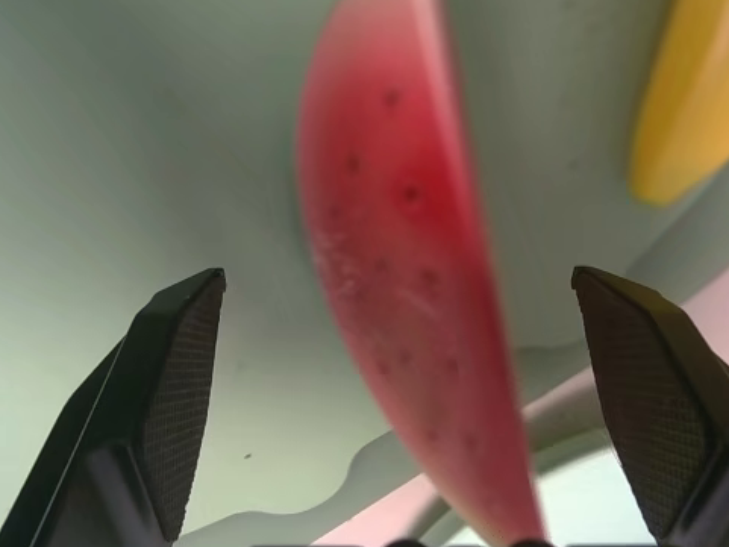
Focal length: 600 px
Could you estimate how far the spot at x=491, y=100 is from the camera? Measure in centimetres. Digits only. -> 16.1
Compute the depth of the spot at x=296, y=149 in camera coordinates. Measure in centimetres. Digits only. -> 15.3
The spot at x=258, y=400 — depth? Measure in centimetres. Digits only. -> 17.5
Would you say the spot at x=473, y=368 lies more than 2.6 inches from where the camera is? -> yes
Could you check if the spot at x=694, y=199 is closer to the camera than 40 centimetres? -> yes
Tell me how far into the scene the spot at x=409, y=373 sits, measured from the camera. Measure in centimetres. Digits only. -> 13.0
